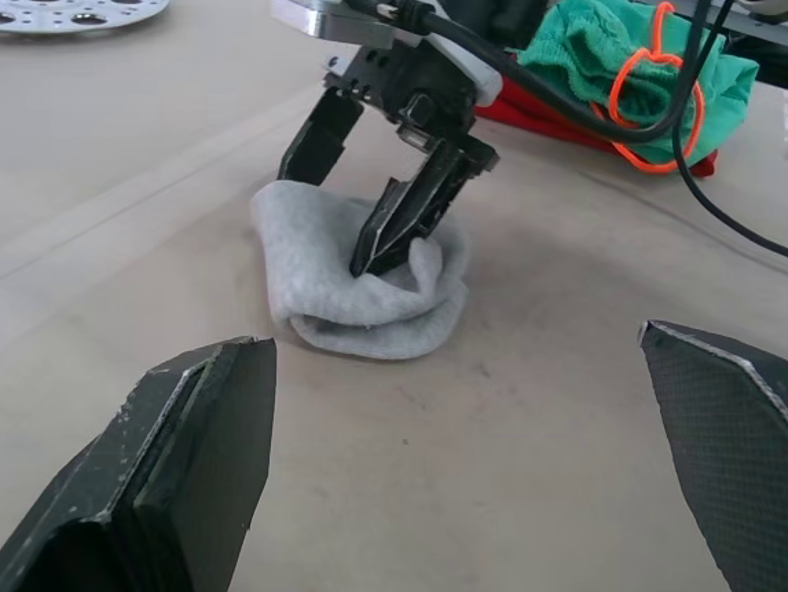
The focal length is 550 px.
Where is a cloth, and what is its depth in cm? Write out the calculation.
Position in the image: (398, 315)
Endpoints: (264, 255), (465, 301)
Size in pixels = √((465 − 264)² + (301 − 255)²) = 206 px
Physical size ≈ 10.1 cm
Depth = focal length × physical size ÷ size in pixels = 550 × 10.1 ÷ 206 = 27.0 cm
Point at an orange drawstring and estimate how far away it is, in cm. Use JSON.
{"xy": [660, 58], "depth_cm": 37.5}
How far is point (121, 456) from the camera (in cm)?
6.1
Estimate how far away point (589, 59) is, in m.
0.39
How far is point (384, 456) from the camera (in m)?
0.21
